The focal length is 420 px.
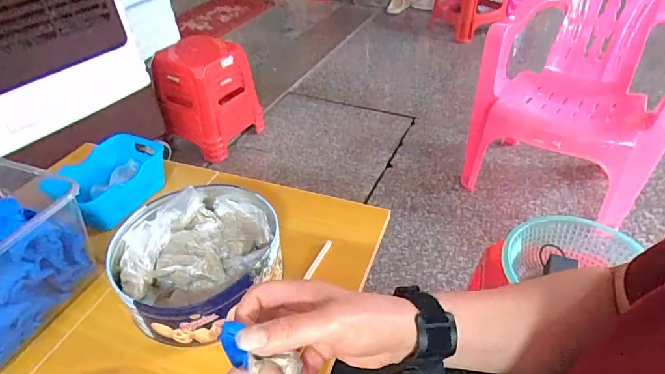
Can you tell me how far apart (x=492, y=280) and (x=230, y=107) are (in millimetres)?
1043

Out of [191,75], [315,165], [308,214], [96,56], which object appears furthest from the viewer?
[315,165]

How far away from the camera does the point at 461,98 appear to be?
68.26 inches

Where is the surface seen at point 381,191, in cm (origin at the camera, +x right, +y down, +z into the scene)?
(15.7, 1.6, 132.6)

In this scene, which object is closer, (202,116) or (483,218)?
(483,218)

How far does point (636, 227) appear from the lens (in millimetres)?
1161

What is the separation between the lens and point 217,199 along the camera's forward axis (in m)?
0.565

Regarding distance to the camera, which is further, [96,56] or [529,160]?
[529,160]

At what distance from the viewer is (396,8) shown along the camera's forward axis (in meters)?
2.491

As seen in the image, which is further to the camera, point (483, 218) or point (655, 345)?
point (483, 218)

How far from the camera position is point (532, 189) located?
1.282 meters

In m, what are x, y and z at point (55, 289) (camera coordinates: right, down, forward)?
(-0.313, 0.116, 0.470)

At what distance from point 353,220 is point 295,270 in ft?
0.376

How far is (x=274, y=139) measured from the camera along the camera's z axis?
1.546 metres

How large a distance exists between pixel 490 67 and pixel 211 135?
2.971 ft

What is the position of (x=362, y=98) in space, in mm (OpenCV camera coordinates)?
(127, -370, 1744)

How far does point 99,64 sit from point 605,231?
1.247 m

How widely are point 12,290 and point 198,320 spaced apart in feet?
0.643

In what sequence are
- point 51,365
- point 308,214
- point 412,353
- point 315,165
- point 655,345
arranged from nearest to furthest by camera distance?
1. point 655,345
2. point 412,353
3. point 51,365
4. point 308,214
5. point 315,165

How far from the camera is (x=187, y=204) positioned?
538 millimetres

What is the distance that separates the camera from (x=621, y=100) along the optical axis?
3.744 ft

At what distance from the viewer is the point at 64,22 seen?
100.2cm

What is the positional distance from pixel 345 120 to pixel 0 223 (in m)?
1.303
